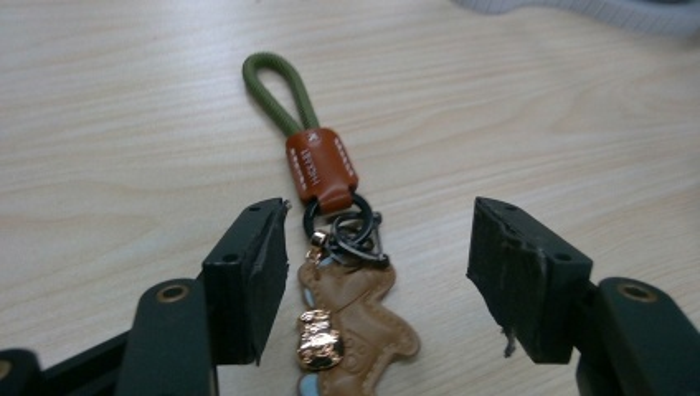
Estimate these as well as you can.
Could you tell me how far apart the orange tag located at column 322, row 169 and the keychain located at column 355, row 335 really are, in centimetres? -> Somewhere around 7 cm.
